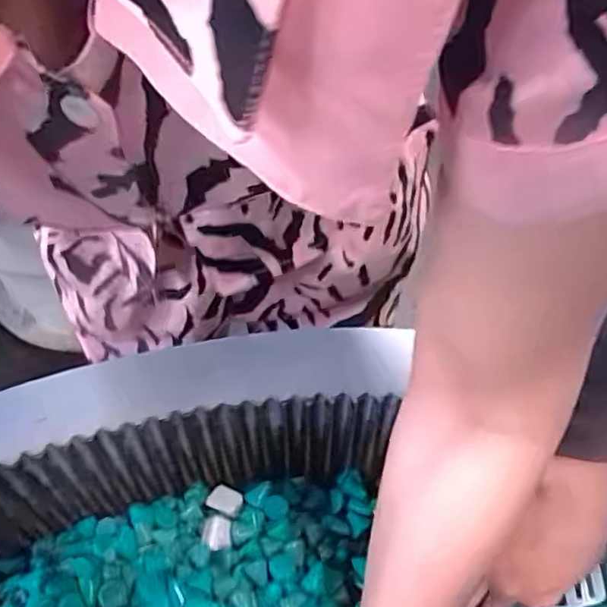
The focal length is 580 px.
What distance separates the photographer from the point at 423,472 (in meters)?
0.263

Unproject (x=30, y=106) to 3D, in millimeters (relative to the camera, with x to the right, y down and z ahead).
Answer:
(-90, -62, 200)

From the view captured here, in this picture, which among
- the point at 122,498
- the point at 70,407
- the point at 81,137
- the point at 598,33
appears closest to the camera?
the point at 598,33

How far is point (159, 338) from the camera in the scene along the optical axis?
0.574 m

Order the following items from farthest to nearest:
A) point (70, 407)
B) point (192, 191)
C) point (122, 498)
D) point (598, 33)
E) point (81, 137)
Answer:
point (122, 498), point (70, 407), point (192, 191), point (81, 137), point (598, 33)

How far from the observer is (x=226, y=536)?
1.245 feet

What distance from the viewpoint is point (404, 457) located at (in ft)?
0.918

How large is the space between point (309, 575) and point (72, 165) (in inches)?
11.22

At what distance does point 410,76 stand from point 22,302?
1345 millimetres

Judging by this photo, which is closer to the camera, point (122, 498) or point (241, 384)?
point (241, 384)

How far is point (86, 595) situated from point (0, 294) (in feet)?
3.832

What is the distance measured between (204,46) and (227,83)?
1.1 cm

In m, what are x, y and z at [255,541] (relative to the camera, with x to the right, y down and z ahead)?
(-0.035, 0.168, 0.385)

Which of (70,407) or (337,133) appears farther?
(70,407)

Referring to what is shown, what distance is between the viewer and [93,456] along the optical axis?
372 mm

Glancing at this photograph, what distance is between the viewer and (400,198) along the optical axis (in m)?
0.480

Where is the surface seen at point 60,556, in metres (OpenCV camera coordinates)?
(-0.172, 0.178, 0.376)

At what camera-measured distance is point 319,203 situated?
0.173 m

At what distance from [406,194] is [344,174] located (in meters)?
0.333

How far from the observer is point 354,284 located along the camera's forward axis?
1.708ft

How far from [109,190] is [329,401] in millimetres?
195

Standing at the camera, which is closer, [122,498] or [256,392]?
[256,392]

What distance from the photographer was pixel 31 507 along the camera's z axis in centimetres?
37.9
